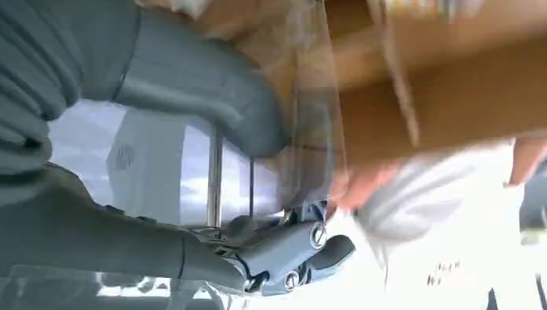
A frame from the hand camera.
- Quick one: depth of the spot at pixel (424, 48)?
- About 20.7cm
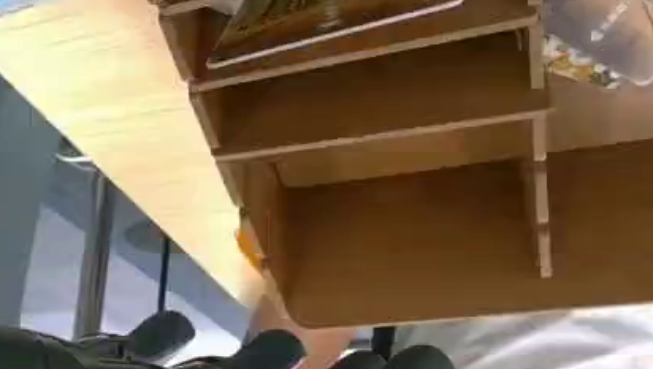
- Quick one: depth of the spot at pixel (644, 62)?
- About 24.3cm
